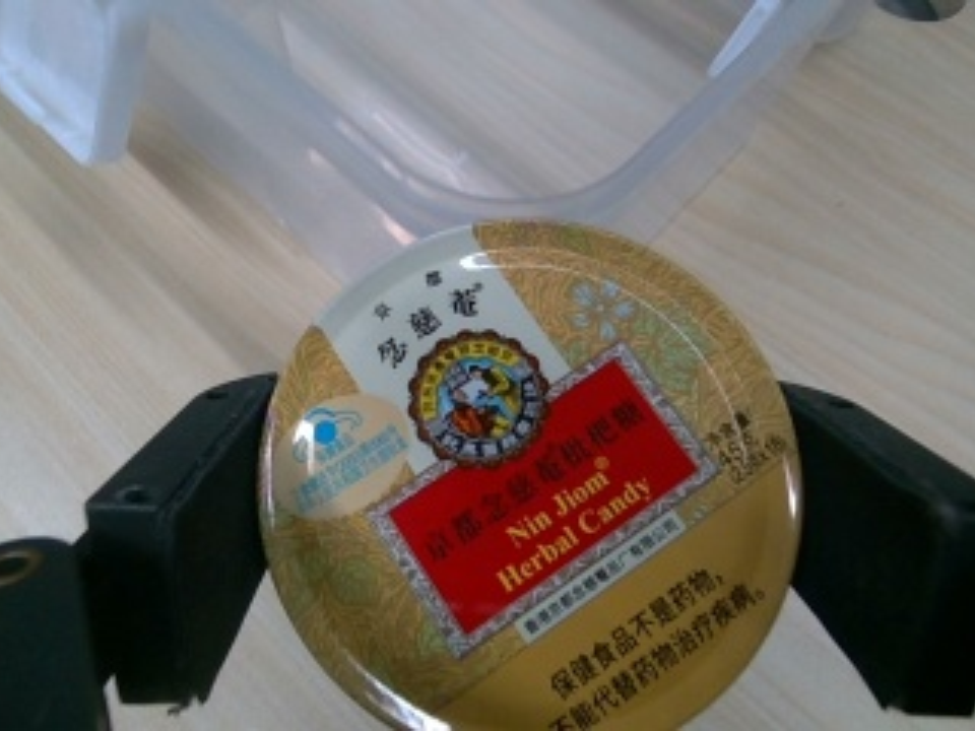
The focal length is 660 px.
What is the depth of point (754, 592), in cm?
6.9
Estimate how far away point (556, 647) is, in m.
0.068
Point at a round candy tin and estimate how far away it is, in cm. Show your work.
Location: (528, 494)
Edge pixels: (263, 472), (797, 479)
Apparent size = √((797 - 263)² + (479 - 472)²) = 534 px
True size ≈ 5.8 cm
Distance = focal length · true size / apparent size = 660 · 5.8 / 534 = 7.2 cm
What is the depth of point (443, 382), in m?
0.074
